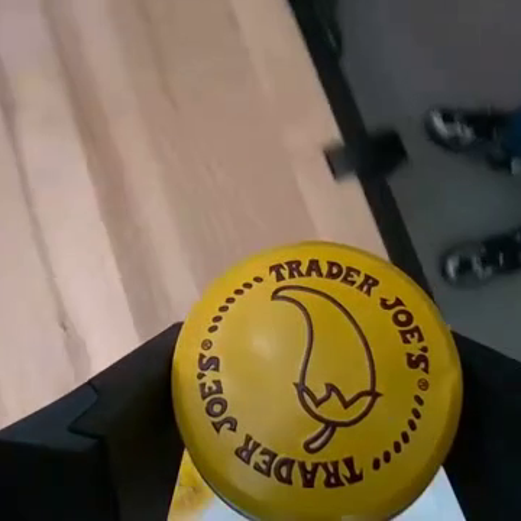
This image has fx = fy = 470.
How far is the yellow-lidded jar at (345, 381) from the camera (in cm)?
7.7
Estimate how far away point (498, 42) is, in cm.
134.9
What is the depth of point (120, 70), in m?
0.35
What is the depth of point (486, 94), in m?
1.31
